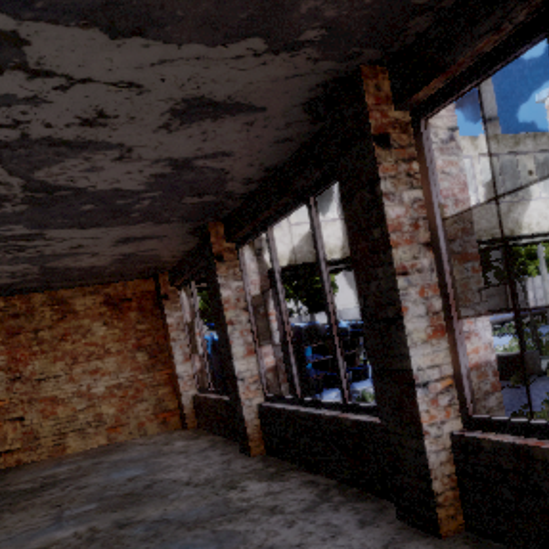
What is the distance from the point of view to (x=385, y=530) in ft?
14.0

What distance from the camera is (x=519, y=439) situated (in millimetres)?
3449

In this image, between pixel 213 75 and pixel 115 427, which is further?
pixel 115 427

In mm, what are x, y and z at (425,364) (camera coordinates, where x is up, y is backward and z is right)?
(-626, -4028, 1035)

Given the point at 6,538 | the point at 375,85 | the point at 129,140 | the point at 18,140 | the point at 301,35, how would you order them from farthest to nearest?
the point at 6,538 → the point at 129,140 → the point at 18,140 → the point at 375,85 → the point at 301,35

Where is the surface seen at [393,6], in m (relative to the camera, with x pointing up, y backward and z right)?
(1.41, -3.50, 0.66)

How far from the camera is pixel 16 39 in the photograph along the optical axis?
10.8 feet

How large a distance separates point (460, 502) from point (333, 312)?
2.37m

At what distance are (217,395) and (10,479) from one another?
11.9ft

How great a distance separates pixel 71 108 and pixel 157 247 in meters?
5.59

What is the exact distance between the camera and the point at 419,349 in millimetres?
4031

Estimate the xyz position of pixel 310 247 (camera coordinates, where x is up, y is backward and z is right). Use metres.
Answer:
(0.59, -16.31, 1.03)

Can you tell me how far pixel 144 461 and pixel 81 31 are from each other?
24.3 feet

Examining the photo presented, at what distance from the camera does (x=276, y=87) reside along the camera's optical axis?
14.2 feet

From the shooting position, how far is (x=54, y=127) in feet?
14.5

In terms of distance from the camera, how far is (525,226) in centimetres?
1874

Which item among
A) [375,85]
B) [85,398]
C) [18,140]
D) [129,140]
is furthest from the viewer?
[85,398]

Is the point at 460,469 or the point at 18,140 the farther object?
the point at 18,140

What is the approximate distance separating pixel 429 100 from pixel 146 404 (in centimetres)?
1014

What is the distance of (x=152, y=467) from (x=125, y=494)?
1481 mm

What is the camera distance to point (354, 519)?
466 cm

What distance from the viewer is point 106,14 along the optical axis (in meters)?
3.18

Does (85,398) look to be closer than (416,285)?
No
